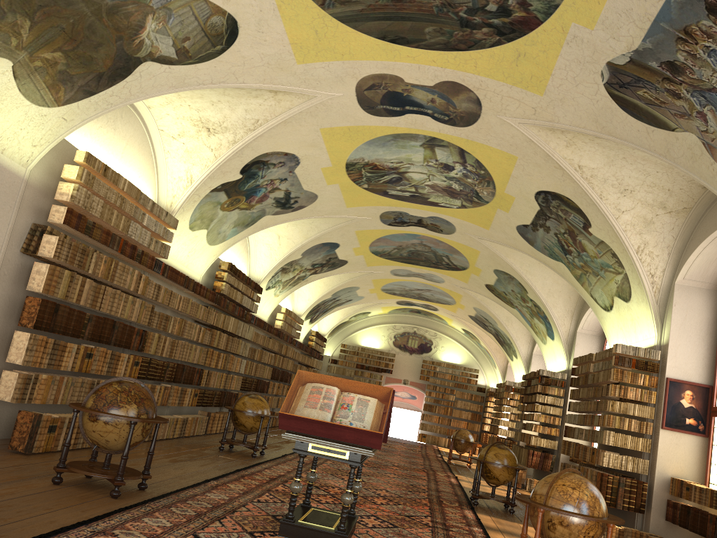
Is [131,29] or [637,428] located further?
[637,428]

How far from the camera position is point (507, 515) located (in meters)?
13.1

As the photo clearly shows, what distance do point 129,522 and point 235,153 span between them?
873 centimetres

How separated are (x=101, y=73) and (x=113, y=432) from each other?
17.6 ft

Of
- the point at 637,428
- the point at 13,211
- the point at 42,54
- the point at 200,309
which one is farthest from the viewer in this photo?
the point at 200,309

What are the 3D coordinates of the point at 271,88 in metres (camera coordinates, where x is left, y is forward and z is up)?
(1.62, 11.53, 3.58)

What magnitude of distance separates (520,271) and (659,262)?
7.27 m

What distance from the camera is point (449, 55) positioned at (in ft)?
33.5

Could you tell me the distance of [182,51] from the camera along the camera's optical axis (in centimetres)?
981

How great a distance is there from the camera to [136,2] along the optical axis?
854cm

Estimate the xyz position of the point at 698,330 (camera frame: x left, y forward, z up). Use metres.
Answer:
(-6.75, 12.32, -0.97)

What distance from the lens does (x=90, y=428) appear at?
7858mm

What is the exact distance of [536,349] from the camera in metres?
27.7

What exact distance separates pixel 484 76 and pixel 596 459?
781cm

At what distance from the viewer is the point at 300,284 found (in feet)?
83.1

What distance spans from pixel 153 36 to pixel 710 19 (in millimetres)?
7410

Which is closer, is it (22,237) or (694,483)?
(22,237)

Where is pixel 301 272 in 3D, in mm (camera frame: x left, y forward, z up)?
(2195, 23881, 356)

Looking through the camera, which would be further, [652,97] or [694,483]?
[694,483]

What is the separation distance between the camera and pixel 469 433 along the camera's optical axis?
24503 mm

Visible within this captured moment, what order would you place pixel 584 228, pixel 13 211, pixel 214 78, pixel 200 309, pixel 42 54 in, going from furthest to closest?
1. pixel 200 309
2. pixel 584 228
3. pixel 214 78
4. pixel 13 211
5. pixel 42 54

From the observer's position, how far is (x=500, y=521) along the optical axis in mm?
12014

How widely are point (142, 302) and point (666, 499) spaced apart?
11.0 metres
